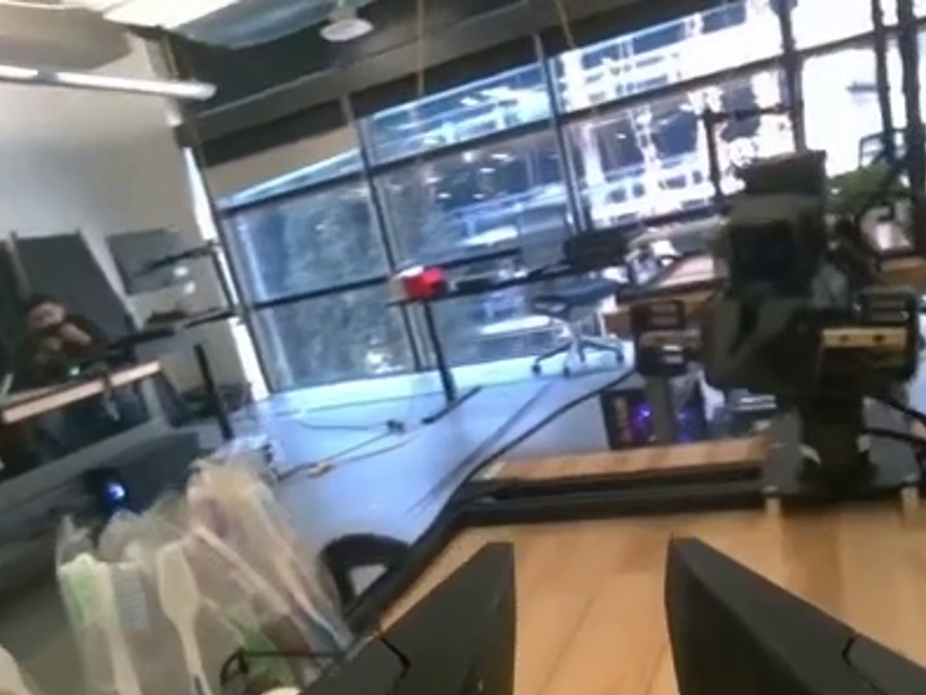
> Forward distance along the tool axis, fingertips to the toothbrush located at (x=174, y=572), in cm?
Still 17.0 centimetres.
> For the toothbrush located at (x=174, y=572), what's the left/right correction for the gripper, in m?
Should be 0.154 metres to the left.
